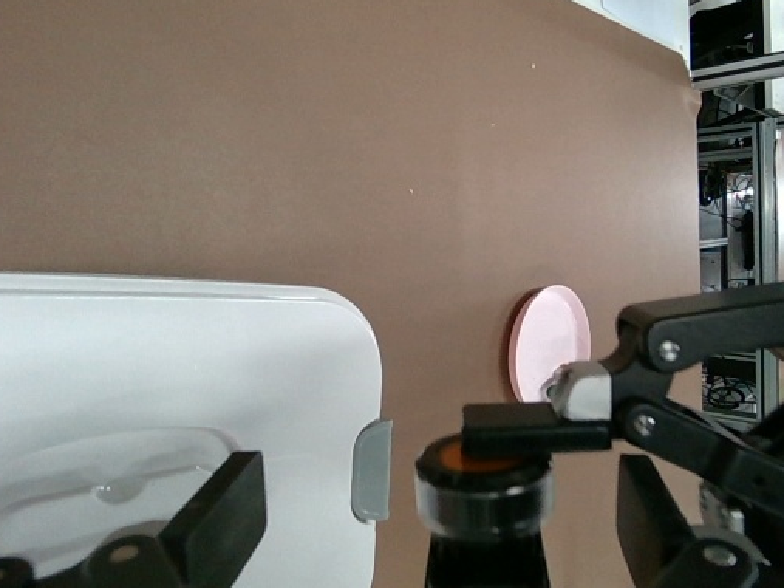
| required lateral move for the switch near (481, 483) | right |
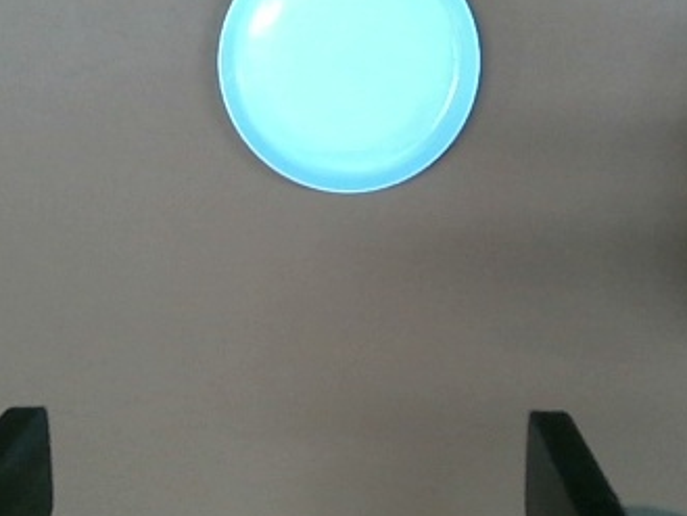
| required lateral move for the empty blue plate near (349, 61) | right |
